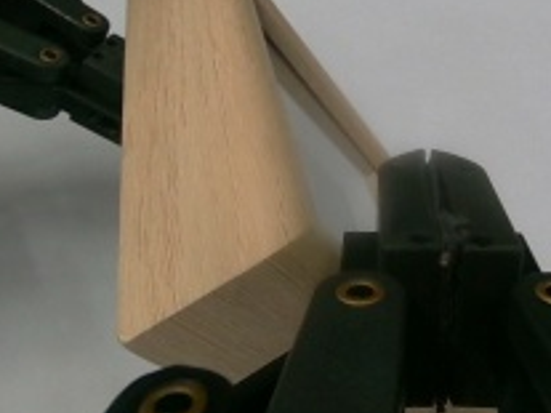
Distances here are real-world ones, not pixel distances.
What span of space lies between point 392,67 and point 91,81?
175mm

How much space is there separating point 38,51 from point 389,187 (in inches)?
4.46

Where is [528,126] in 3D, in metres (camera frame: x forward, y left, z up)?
(0.251, -0.116, 0.037)

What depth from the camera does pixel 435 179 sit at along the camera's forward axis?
9.5 centimetres

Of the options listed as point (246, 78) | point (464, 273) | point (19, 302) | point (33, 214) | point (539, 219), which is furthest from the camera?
point (33, 214)

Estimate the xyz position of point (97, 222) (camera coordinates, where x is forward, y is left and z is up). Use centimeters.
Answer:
(26.5, 7.5, -0.6)

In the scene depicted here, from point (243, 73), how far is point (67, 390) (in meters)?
0.153

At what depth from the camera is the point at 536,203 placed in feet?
0.726

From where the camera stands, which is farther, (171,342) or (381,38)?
(381,38)

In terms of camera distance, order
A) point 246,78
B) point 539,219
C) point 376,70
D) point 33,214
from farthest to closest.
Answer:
point 376,70 → point 33,214 → point 539,219 → point 246,78

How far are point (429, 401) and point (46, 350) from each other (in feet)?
0.581

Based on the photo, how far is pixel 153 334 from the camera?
8.1cm

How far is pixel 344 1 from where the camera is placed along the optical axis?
14.07 inches

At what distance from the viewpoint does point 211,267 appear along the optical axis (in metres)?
0.080

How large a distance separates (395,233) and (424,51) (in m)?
0.251

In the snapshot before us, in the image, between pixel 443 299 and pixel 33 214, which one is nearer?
pixel 443 299

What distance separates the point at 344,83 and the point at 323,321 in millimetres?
246

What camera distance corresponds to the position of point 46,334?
230 millimetres

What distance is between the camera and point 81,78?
0.574 ft

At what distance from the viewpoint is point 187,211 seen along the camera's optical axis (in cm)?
8.8

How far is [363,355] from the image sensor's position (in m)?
0.061

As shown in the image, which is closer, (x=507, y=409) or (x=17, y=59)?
(x=507, y=409)

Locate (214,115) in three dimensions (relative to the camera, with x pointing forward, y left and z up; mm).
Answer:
(98, 10, 15)
